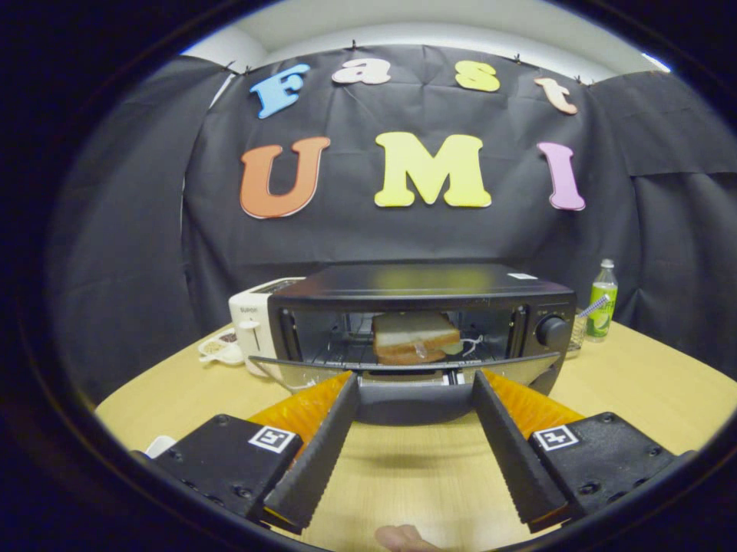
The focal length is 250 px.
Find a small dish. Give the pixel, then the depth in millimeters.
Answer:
[219, 351], 415 millimeters

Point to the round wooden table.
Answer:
(632, 384)

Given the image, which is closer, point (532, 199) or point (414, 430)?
point (414, 430)

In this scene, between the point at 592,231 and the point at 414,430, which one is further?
the point at 592,231

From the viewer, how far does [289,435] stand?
0.235 feet

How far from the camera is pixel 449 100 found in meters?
0.698

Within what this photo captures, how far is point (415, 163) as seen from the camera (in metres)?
0.706

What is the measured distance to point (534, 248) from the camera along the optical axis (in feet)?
2.164

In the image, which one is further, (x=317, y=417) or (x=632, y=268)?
(x=632, y=268)

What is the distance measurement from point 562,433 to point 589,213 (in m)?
0.994

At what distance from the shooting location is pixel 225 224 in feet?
2.487

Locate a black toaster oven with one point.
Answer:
(418,294)

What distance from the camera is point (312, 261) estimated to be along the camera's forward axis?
724 mm

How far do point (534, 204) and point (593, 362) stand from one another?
0.601 meters

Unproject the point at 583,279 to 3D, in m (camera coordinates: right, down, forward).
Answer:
(0.749, 0.005, 0.651)

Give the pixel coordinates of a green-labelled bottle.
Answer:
[601,301]

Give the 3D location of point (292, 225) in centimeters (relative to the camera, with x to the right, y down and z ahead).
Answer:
(-23.7, -17.4, 73.3)

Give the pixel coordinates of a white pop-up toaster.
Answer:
(251,321)

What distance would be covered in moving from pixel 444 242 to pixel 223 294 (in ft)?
2.500

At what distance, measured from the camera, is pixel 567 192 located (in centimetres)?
62.7

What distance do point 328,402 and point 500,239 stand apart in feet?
2.346

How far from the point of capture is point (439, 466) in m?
0.161
